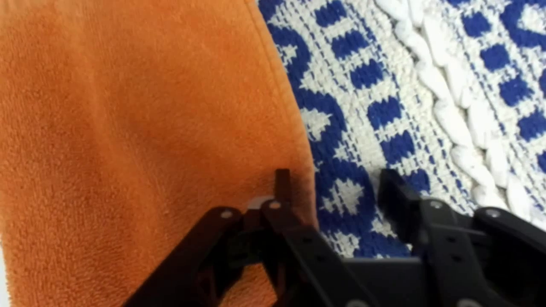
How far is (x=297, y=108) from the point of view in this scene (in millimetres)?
155

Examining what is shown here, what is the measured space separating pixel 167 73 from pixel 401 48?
4.98 inches

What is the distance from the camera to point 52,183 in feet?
0.47

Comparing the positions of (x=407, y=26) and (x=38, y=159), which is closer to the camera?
(x=38, y=159)

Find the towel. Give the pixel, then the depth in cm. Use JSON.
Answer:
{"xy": [170, 106], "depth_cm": 15.9}

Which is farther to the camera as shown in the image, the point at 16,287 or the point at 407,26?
the point at 407,26

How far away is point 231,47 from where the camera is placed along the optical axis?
0.540 ft

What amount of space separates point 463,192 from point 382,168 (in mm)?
44

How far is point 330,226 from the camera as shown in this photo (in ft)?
0.49

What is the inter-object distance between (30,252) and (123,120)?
0.228 ft

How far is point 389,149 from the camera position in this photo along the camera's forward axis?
6.28 inches

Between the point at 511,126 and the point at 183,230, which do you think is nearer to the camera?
the point at 183,230

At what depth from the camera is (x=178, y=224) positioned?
14.5cm

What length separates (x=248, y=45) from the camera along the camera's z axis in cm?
16.3

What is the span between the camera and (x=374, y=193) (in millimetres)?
155

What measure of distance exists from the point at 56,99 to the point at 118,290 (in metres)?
0.10

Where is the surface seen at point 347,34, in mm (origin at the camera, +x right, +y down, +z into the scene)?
(40, -67, 173)

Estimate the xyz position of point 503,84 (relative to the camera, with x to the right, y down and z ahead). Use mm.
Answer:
(124, -39, 171)

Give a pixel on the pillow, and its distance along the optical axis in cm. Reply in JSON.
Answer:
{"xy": [345, 128], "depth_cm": 16.2}
